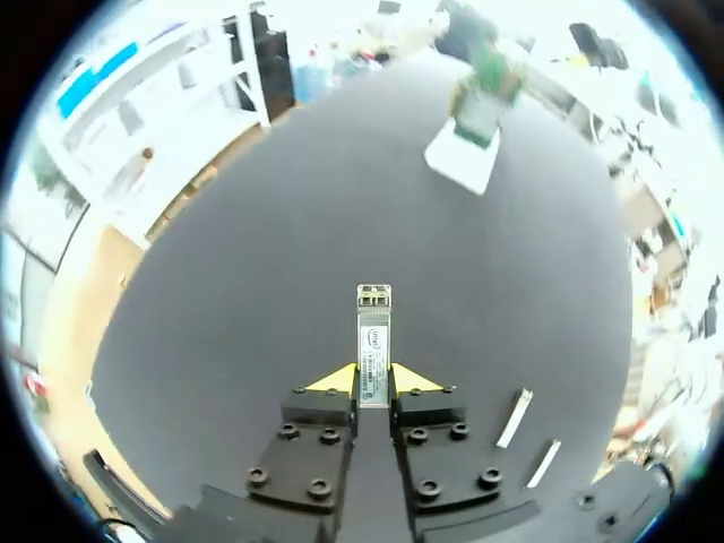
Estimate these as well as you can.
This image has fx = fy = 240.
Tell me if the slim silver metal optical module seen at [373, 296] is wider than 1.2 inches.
nope
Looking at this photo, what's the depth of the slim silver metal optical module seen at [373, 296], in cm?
11.1 centimeters
